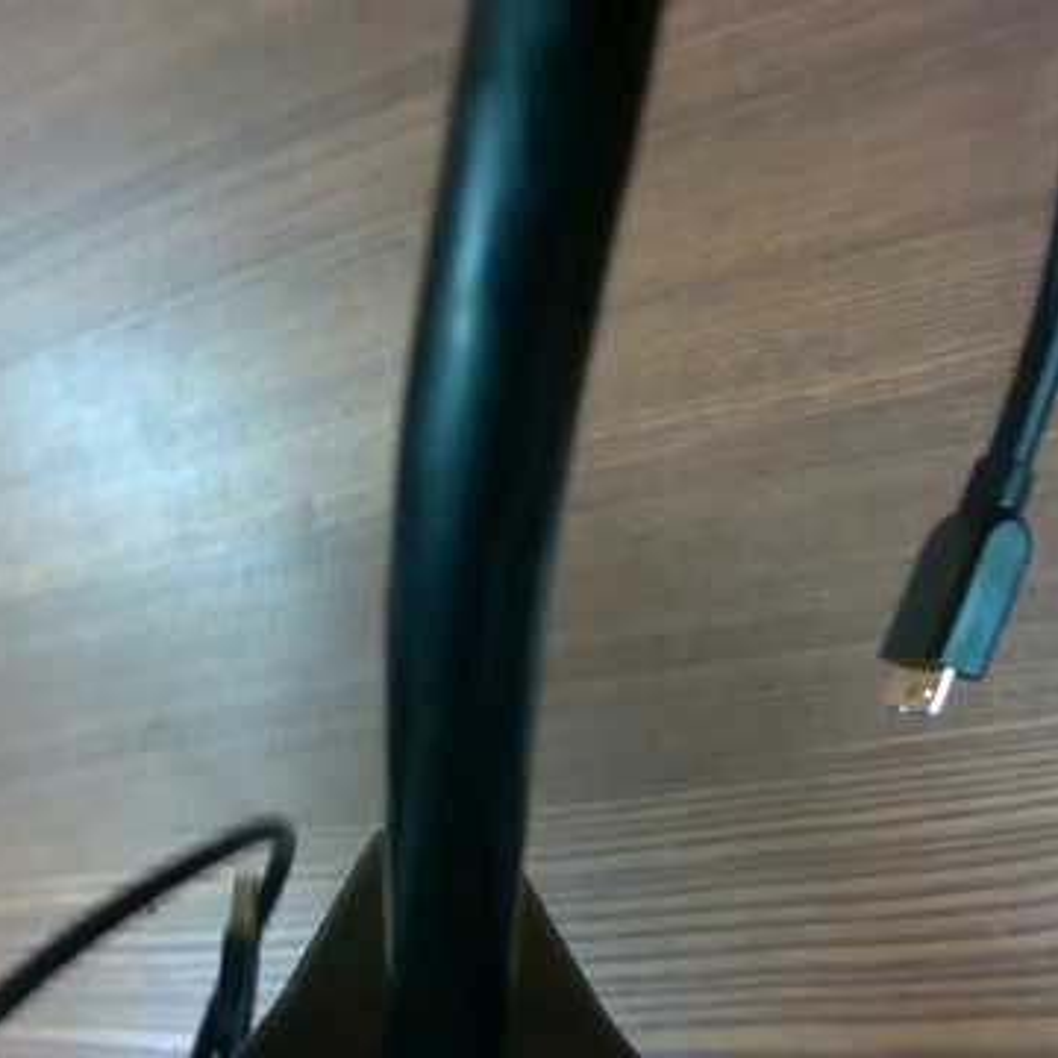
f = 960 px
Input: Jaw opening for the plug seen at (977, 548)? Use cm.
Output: I'd estimate 3.2 centimeters.
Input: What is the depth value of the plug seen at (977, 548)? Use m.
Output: It's about 0.325 meters away.
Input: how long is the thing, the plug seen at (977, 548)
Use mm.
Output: I make the plug seen at (977, 548) about 79 millimeters.
